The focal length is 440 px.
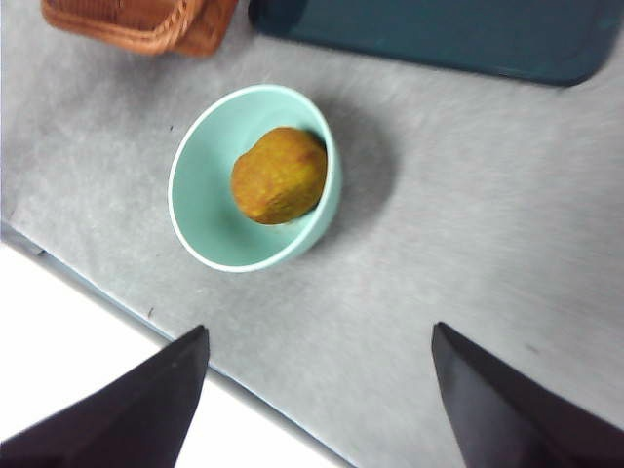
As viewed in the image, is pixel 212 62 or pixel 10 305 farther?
pixel 10 305

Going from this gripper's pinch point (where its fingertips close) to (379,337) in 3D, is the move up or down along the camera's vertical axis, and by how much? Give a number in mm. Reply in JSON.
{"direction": "down", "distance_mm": 36}

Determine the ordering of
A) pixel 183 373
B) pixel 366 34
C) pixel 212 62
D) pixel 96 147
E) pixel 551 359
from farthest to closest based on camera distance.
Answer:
pixel 96 147
pixel 212 62
pixel 366 34
pixel 551 359
pixel 183 373

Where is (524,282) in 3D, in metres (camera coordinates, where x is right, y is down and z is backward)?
(0.114, 0.028, -0.246)

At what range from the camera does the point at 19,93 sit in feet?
1.610

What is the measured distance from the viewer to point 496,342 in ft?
0.806

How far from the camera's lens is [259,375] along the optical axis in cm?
30.2

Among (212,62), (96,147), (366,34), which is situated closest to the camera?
(366,34)

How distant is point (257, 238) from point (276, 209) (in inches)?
1.56

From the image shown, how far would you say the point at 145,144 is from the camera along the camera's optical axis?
0.392m

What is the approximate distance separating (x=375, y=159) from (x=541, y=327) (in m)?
0.143

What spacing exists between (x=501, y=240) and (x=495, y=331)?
52 millimetres

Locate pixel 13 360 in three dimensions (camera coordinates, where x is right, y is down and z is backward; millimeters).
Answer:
(-283, 118, -405)

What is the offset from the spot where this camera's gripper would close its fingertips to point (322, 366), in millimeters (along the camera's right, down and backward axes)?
(0, 57, -161)

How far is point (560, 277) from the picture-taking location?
239 millimetres

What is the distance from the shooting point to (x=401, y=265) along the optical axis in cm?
27.7

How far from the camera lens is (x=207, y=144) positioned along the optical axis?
31.2 centimetres

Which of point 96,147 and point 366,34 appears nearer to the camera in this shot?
point 366,34

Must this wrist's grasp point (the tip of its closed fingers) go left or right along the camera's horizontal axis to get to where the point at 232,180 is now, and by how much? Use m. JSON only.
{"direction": "left", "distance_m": 0.060}

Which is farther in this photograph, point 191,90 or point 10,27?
point 10,27

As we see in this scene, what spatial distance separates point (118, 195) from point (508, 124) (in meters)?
0.321

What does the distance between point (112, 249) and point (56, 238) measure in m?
0.077

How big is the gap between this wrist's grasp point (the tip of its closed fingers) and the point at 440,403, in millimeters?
160

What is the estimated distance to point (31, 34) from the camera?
50.5 centimetres

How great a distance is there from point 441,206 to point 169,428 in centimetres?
21.5

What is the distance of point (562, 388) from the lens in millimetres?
229

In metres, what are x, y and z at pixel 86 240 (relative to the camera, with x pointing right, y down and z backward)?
(-0.211, 0.007, -0.399)
